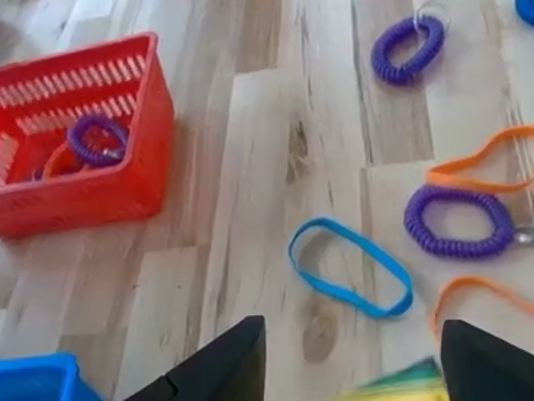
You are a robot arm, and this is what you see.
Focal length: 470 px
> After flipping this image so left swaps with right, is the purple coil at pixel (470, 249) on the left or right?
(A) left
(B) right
A
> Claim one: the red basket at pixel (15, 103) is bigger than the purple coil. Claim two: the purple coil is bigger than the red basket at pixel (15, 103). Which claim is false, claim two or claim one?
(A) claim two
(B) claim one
A
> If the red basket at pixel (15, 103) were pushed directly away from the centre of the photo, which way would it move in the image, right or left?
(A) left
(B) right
A
